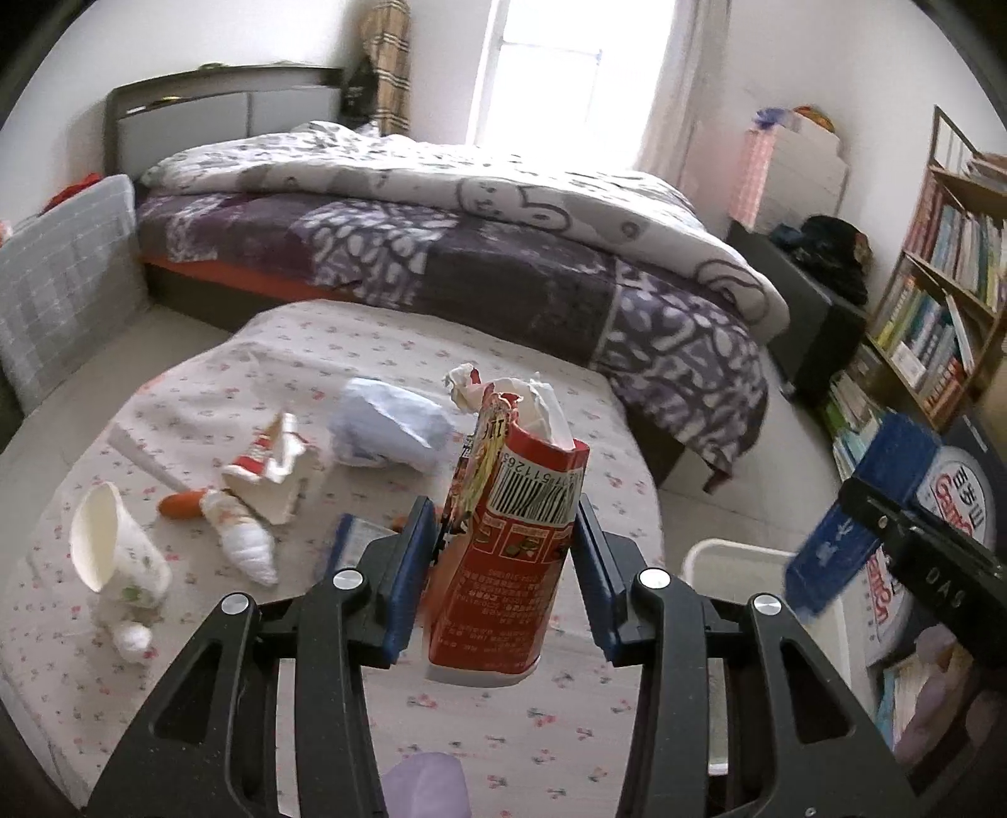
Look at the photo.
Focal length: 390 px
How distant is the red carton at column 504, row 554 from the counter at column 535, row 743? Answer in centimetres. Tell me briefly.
Close to 19.6cm.
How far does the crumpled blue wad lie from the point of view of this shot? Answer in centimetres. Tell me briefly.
Estimated at 27.4cm.
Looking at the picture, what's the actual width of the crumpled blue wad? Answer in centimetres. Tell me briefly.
Probably around 6.3cm.
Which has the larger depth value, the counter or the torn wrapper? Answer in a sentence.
It would be the torn wrapper.
